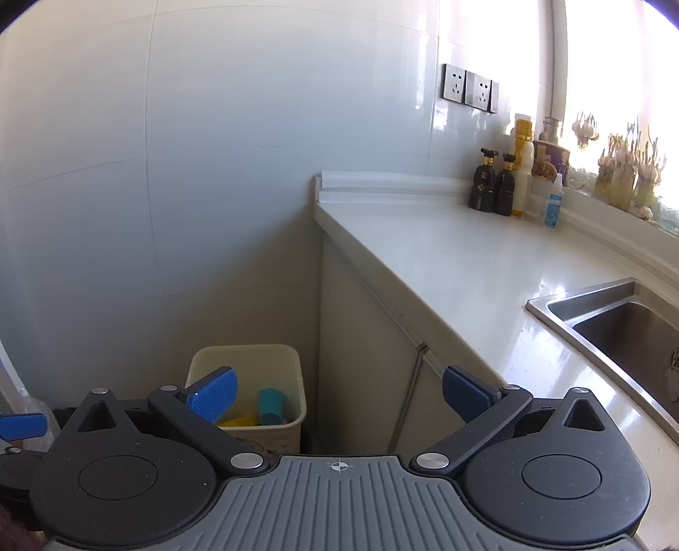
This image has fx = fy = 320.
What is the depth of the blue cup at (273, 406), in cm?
64.0
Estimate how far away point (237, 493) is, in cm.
4.6
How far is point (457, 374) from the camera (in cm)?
11.4
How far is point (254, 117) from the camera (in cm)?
49.9
